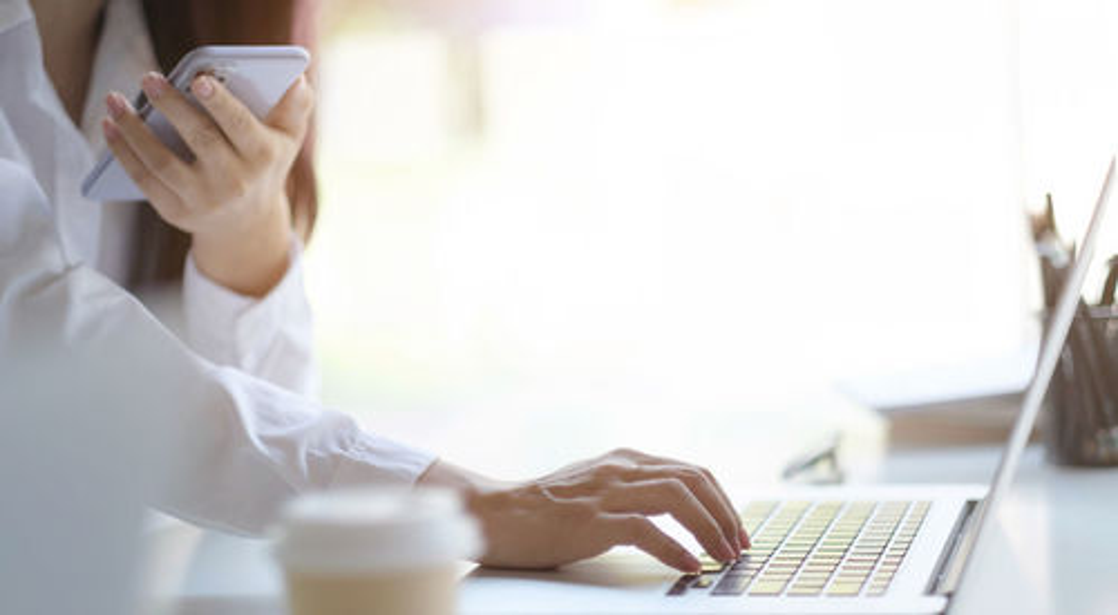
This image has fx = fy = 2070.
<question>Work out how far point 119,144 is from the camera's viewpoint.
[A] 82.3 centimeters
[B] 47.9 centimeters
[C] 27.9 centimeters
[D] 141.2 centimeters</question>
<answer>[D]</answer>
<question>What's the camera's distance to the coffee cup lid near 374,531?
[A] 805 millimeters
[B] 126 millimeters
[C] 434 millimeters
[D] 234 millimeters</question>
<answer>[A]</answer>
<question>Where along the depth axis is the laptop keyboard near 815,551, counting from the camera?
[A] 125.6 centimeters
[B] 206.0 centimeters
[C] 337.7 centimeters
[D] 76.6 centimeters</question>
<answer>[A]</answer>
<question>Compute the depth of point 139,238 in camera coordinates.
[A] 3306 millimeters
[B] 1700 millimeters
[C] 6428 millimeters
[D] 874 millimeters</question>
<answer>[B]</answer>
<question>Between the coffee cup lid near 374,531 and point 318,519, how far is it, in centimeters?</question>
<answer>2.3 centimeters</answer>
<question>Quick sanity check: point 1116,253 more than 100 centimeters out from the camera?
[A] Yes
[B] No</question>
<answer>[A]</answer>
